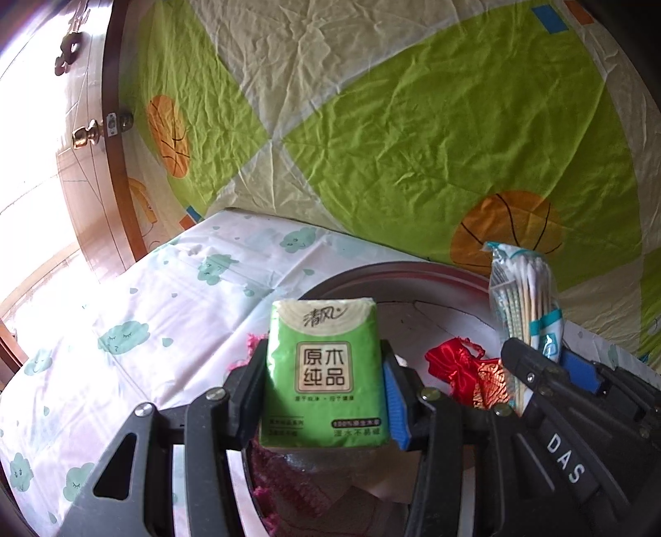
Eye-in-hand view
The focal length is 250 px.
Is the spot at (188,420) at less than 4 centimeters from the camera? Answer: no
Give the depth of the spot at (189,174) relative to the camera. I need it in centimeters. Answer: about 38.2 centimeters
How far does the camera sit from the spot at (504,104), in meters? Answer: about 0.152 meters
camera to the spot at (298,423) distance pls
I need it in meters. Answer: about 0.082 meters
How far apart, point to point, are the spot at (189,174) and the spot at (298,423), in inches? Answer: about 17.8 inches
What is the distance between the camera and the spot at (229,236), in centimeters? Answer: about 36.0 centimeters
